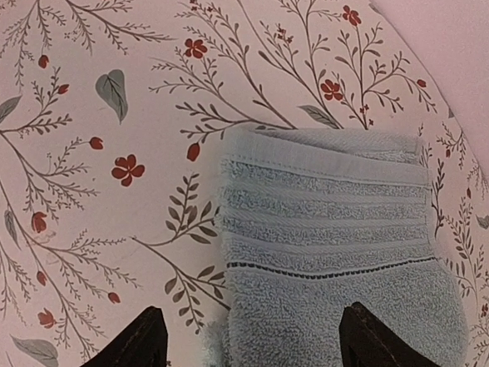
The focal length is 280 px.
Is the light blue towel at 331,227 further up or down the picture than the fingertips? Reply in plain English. The light blue towel at 331,227 is further up in the picture.
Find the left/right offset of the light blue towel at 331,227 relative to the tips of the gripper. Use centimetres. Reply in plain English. The lateral offset of the light blue towel at 331,227 from the gripper fingertips is 4.6 cm to the right.
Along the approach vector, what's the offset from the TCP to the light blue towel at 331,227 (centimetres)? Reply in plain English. Measured along the approach axis, the fingertips are short of the light blue towel at 331,227 by 6.7 cm.
